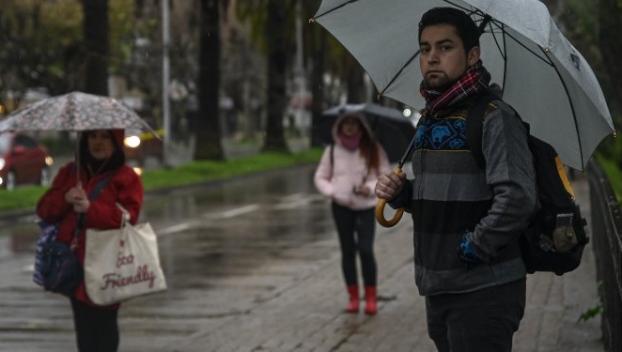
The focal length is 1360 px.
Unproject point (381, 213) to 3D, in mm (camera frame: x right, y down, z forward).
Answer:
(270, 143, 5170)

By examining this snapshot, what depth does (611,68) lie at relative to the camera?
24.1 m

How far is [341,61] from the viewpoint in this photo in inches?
2270

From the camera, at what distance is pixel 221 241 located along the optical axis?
62.3 feet

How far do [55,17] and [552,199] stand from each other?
170ft

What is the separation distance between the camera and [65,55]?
34.5 metres

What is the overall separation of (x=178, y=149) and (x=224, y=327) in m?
59.4

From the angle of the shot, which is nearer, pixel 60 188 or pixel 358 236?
pixel 60 188

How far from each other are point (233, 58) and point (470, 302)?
70.9 metres

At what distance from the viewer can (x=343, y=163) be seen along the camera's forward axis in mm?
11614

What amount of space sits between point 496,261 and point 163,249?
13613mm

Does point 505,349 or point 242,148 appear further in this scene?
point 242,148

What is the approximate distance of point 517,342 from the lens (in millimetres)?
9783

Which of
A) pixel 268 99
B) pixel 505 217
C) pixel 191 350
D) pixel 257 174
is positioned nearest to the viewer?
pixel 505 217

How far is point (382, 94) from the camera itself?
588 cm

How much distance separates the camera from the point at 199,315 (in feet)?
38.7

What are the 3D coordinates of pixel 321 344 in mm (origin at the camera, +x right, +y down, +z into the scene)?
(78, 1223, 9894)

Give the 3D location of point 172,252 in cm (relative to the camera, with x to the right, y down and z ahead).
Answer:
(-179, 98, 1756)

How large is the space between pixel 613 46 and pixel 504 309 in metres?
19.5

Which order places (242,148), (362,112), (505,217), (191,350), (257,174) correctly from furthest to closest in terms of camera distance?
1. (242,148)
2. (257,174)
3. (362,112)
4. (191,350)
5. (505,217)

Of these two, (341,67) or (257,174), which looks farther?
(341,67)

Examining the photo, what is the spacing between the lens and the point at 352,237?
11644mm

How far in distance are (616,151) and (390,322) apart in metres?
22.7
